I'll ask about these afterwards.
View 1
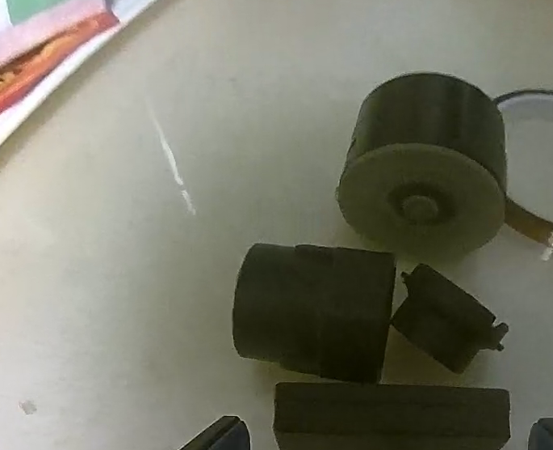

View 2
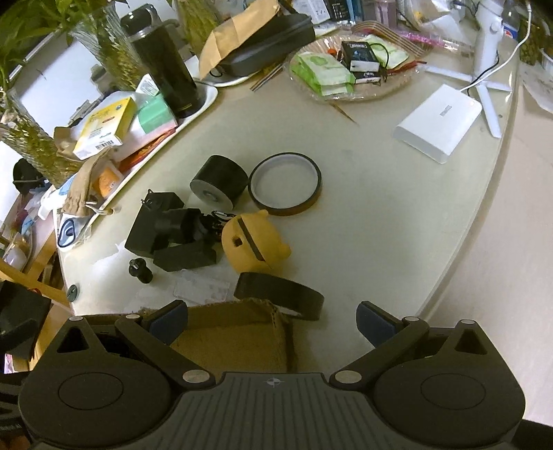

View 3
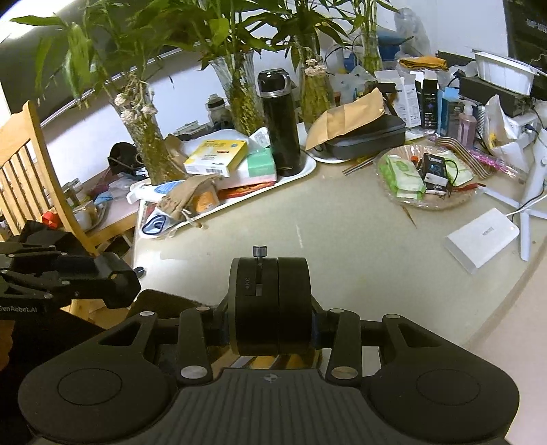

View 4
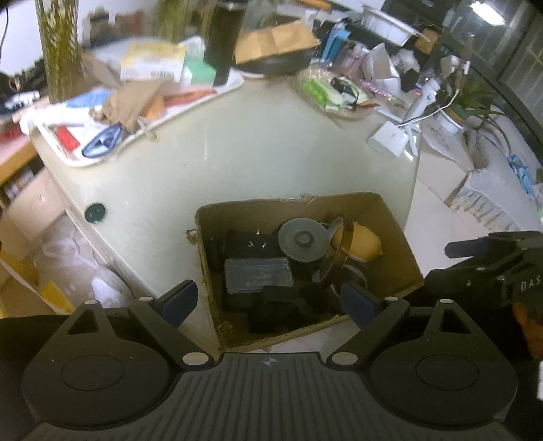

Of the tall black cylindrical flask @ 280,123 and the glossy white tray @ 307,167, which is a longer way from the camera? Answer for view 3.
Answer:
The glossy white tray is deeper.
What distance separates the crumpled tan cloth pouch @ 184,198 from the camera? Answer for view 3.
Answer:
Roughly 472mm.
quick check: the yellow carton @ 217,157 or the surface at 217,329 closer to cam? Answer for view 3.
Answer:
It's the surface at 217,329.
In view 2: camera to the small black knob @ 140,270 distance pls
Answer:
About 278mm from the camera.
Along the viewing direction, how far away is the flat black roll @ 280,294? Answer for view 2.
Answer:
The camera is 178mm from the flat black roll @ 280,294.
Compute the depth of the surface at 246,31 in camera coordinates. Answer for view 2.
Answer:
Depth: 338mm.
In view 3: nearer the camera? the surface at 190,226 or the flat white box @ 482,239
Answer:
It's the flat white box @ 482,239.
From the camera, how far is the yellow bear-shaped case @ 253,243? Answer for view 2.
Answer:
Looks like 238mm.
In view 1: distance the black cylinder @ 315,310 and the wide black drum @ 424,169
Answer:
Estimated: 58mm.
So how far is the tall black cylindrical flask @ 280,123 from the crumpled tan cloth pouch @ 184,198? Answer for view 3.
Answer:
They're about 248mm apart.
